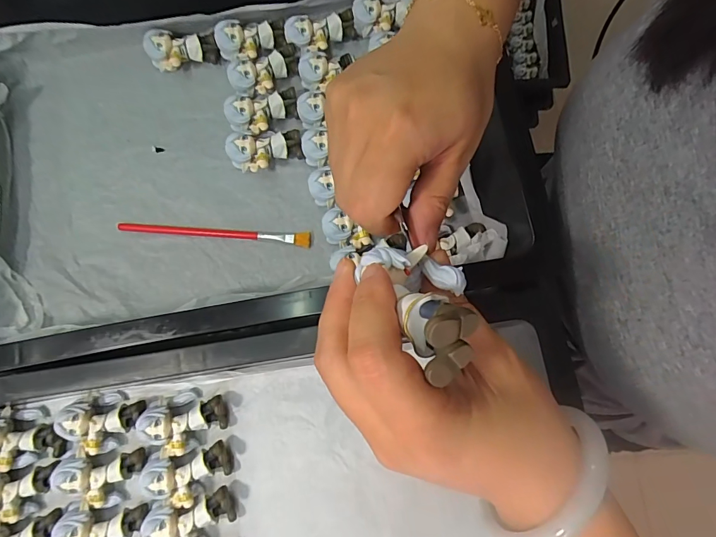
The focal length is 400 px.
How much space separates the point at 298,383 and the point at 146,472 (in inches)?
4.83

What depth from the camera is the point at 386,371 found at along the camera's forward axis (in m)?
0.121

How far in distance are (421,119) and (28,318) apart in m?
0.351

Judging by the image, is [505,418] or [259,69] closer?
[505,418]

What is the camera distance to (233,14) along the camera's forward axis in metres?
0.353

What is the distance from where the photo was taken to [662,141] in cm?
21.0

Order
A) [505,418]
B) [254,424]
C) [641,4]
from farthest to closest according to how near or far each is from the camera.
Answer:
1. [641,4]
2. [254,424]
3. [505,418]

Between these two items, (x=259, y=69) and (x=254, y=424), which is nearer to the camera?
(x=254, y=424)

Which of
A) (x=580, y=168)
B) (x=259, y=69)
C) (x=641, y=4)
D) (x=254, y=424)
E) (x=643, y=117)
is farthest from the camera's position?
(x=641, y=4)

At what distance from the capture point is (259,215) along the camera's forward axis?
35.2cm

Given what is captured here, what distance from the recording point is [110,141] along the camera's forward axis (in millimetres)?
361

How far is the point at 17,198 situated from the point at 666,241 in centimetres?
47.8

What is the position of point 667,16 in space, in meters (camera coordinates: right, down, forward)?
(0.150, -0.122, 0.195)

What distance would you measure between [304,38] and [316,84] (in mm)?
45

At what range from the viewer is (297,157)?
0.354 metres

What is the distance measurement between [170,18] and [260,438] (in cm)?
35.5

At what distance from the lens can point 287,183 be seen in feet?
1.174

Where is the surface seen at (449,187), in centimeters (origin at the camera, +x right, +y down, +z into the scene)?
(4.0, -3.5, 17.5)

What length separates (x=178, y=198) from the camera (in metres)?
0.355

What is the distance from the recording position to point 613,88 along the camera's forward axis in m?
0.227

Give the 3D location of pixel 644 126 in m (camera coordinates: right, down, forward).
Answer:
(0.153, -0.076, 0.216)

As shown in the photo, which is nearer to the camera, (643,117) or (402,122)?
(402,122)

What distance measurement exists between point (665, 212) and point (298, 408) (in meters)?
0.262
